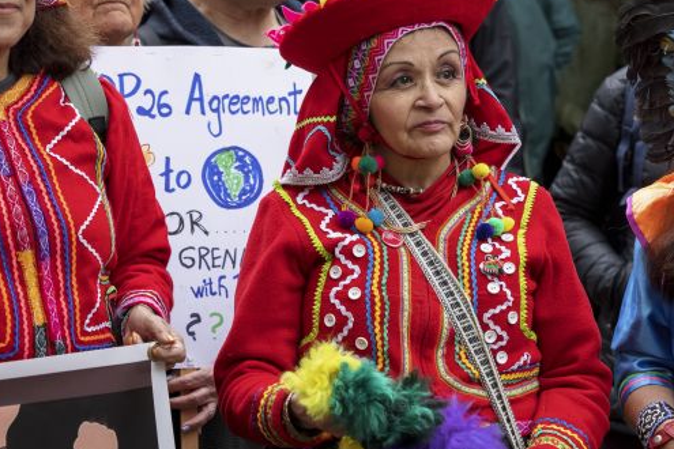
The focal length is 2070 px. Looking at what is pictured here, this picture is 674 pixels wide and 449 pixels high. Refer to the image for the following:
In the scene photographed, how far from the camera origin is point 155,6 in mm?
5695

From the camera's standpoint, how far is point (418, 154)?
4.23m

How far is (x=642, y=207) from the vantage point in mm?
4672

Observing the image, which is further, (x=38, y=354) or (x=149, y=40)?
(x=149, y=40)

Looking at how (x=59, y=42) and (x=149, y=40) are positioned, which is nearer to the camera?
(x=59, y=42)

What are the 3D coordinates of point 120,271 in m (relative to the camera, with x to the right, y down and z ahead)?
(-0.45, 0.10, 4.38)

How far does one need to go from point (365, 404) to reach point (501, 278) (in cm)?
54

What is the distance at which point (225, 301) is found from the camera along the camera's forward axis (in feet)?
17.3

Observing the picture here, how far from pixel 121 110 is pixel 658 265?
3.97 ft

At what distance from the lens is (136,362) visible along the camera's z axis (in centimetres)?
414

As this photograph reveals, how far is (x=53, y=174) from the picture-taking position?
4.20 meters

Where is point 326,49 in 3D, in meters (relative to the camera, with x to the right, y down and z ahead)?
(-0.02, -0.36, 4.30)

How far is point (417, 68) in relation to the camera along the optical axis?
423 centimetres

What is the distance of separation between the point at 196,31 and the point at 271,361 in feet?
5.39

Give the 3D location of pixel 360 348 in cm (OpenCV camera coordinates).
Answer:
(5, 25, 415)

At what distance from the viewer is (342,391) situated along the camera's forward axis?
382 centimetres

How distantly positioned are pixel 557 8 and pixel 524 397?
4.30 metres

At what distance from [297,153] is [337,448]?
623 mm

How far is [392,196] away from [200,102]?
1181 mm

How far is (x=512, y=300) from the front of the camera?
4.20 m

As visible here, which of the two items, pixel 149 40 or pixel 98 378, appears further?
pixel 149 40
